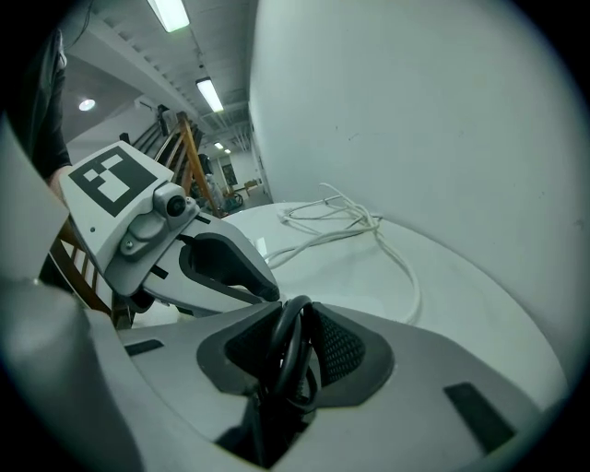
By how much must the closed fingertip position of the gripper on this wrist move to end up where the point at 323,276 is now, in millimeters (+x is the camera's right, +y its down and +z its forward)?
(47, 5, 82)

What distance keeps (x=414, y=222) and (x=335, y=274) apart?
19.5cm

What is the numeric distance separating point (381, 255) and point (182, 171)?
2.669 meters

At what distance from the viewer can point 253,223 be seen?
0.410 m

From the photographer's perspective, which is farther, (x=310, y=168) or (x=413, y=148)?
(x=310, y=168)

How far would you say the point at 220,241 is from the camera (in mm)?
123

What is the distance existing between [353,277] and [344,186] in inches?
13.09

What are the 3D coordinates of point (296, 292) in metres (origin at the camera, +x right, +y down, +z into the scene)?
(0.003, 0.077, 0.176)

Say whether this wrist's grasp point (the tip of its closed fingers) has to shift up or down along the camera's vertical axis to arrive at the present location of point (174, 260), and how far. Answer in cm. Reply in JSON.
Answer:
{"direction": "up", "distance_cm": 3.3}

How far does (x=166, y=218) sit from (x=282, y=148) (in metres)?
1.083

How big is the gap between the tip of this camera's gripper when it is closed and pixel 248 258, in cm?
5.2

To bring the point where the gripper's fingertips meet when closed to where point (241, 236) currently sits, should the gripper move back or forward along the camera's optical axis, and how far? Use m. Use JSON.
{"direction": "forward", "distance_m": 0.034}

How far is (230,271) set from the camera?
13.2cm

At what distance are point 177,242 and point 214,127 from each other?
14.400ft

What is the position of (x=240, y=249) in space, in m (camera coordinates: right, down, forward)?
(-0.053, 0.014, 0.129)

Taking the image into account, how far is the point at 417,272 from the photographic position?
14.9 cm

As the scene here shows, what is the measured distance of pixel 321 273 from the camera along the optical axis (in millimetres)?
194

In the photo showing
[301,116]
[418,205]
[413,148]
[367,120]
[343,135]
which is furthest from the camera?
[301,116]

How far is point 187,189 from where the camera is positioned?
181.3 centimetres

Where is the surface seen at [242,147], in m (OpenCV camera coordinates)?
(-1.416, -2.394, 3.342)

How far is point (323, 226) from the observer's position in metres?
0.308

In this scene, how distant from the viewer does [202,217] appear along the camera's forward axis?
127mm

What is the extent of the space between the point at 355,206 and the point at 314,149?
0.368 meters

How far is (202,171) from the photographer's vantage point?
2.167 m

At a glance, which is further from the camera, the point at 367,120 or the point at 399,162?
the point at 367,120

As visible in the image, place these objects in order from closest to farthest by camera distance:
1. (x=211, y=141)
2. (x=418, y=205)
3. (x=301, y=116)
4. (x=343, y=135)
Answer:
(x=418, y=205) → (x=343, y=135) → (x=301, y=116) → (x=211, y=141)
